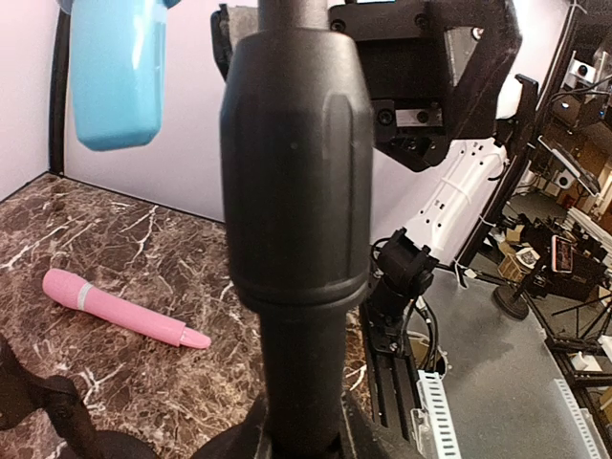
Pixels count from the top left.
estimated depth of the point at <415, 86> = 13.8 cm.
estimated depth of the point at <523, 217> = 336.0 cm.
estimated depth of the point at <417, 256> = 44.6 cm.
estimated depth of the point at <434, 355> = 48.1 cm.
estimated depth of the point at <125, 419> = 26.9 cm.
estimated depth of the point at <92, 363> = 30.5 cm.
